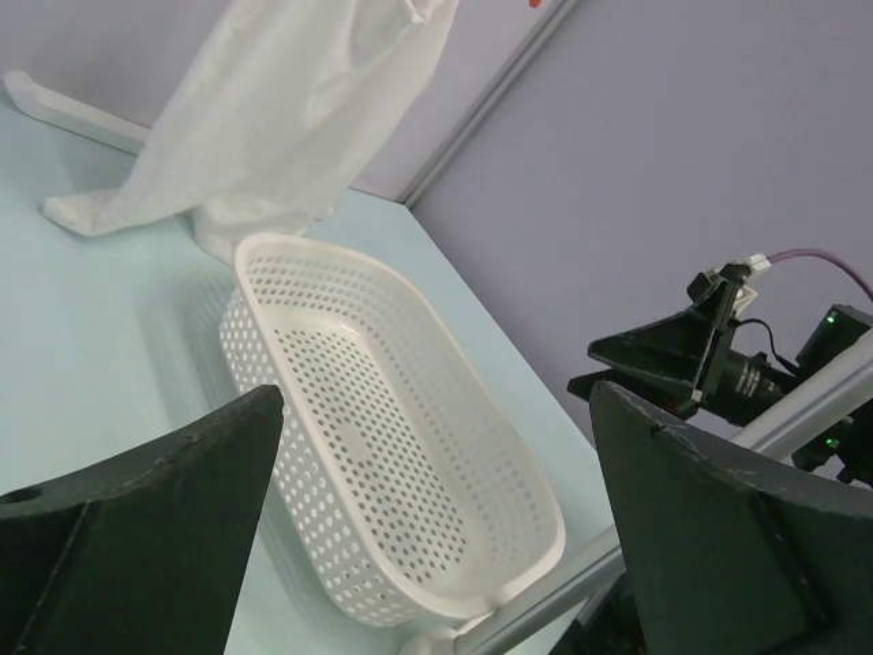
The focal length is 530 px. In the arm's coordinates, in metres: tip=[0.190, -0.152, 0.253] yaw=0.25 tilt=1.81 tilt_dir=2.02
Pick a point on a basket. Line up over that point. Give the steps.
Basket: at (423, 505)
Going straight down, the gripper lands: below the image
Offset right in the image ≈ 0.180 m
Offset up in the image ≈ 0.210 m
Image right, in the arm's axes = (cos(yaw), sin(yaw)) = (cos(0.25), sin(0.25)) = (0.969, 0.247)
Image up, in the arm's axes = (-sin(yaw), cos(yaw)) = (-0.247, 0.969)
Move = offset right × image right + offset up × image up = 0.180 × (0.969, 0.247) + 0.210 × (-0.247, 0.969) = (0.123, 0.248) m
Goal = tip + move = (0.190, -0.152) + (0.123, 0.248) = (0.313, 0.096) m
Length of the move = √(0.123² + 0.248²) = 0.277 m
Lined up to begin with (within 0.02 m)? 0.277 ≥ 0.02, so no
